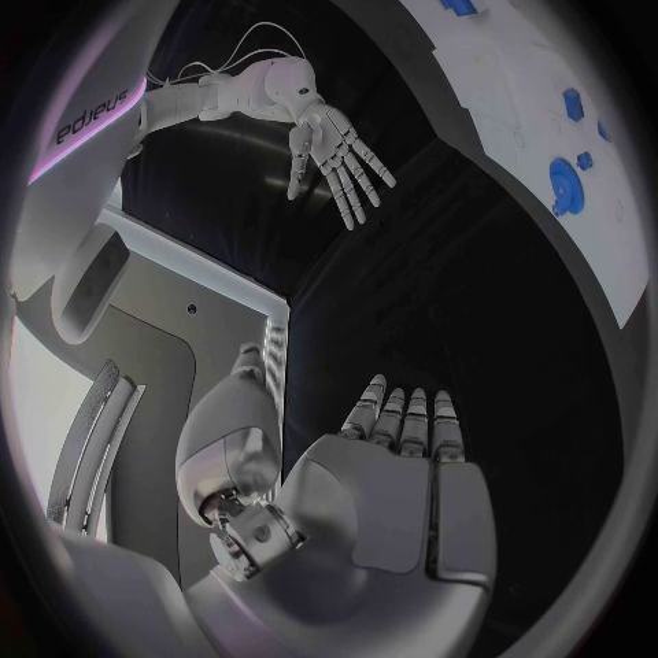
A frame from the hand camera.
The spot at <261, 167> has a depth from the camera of 83.3 cm.
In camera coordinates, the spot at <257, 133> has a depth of 68.0 cm.
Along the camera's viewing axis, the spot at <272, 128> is 67.8 cm out.
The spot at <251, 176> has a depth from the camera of 85.8 cm.
